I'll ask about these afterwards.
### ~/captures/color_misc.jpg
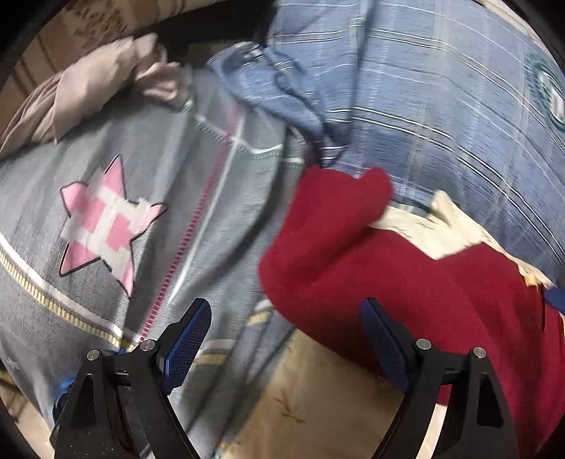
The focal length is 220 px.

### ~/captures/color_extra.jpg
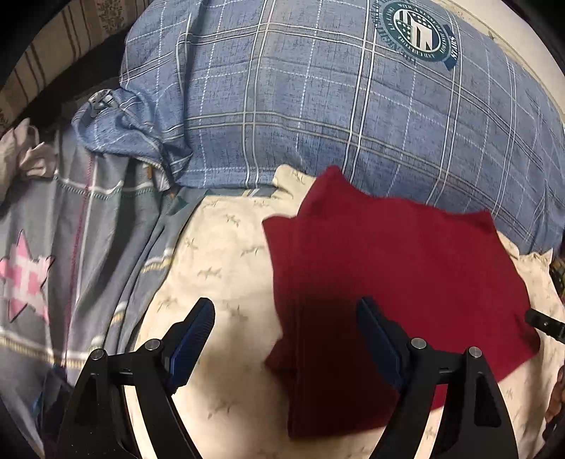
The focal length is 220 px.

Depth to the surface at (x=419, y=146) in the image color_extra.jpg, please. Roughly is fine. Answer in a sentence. Its depth is about 248 millimetres.
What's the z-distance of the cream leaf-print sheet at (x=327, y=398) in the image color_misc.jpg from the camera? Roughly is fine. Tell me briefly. Around 103 millimetres.
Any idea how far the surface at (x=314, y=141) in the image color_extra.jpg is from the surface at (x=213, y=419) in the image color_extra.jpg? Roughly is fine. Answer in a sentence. The distance is about 314 millimetres.
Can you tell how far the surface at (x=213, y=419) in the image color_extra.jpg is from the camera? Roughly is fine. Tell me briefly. Close to 104 millimetres.
